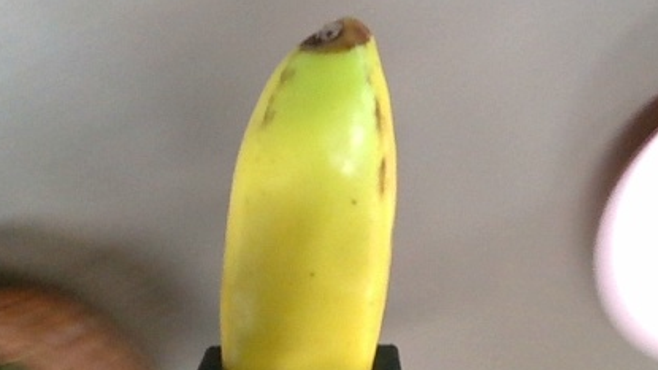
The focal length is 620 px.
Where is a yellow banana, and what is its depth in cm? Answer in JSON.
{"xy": [311, 207], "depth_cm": 12.1}
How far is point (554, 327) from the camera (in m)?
0.387
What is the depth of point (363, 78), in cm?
12.5
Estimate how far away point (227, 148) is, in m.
0.342
